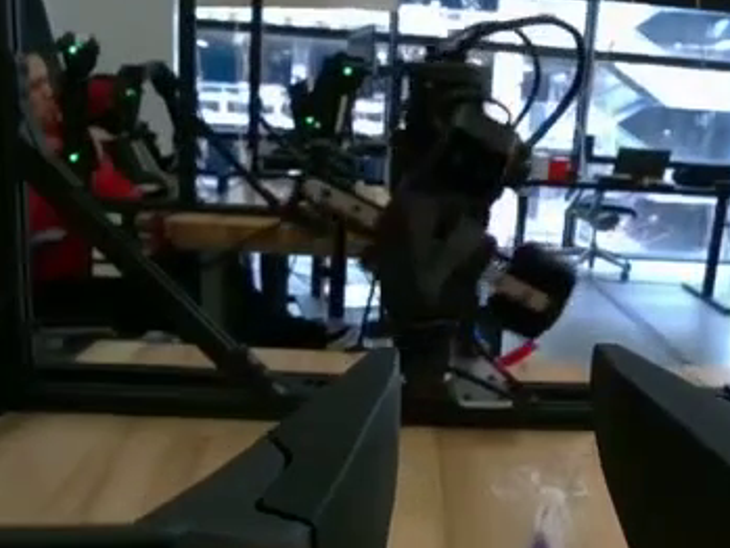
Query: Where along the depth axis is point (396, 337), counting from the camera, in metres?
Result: 0.613 m or so.
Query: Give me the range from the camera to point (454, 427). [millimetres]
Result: About 604 mm.
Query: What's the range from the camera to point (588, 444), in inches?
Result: Close to 22.8 in.
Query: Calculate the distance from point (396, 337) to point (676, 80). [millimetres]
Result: Around 4352 mm.
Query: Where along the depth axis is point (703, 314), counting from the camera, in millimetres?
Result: Somewhere near 3627 mm.
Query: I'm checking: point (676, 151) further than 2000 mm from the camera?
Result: Yes.
